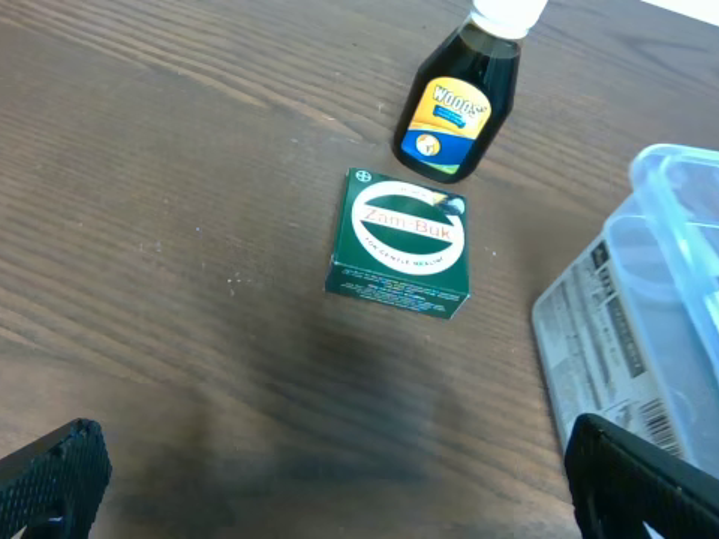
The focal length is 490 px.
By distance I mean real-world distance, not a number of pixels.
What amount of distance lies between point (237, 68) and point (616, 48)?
342 millimetres

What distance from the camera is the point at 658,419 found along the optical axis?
0.17 m

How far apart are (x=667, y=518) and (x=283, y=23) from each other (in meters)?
0.36

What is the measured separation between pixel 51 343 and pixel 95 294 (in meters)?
0.03

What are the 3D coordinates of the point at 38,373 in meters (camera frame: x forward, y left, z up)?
(0.182, 0.127, -0.041)

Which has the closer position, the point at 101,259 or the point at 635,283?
the point at 635,283

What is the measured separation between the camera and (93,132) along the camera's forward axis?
0.25m

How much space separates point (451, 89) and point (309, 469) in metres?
0.19

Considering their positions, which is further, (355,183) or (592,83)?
(592,83)

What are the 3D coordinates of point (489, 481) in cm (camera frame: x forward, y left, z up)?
(20.5, -5.3, -8.8)

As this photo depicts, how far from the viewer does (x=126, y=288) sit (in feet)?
0.69

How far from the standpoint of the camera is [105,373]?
7.42 inches

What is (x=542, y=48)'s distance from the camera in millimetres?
415

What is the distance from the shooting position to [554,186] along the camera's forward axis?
0.32 meters

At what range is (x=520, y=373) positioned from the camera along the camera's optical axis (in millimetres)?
236

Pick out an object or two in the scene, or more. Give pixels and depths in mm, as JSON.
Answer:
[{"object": "bottle", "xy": [456, 111], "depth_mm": 257}, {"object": "tub", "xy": [646, 285], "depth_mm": 171}, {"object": "green box", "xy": [402, 246], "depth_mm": 228}]

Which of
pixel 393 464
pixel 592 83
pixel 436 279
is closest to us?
pixel 393 464

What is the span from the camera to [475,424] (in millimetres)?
217
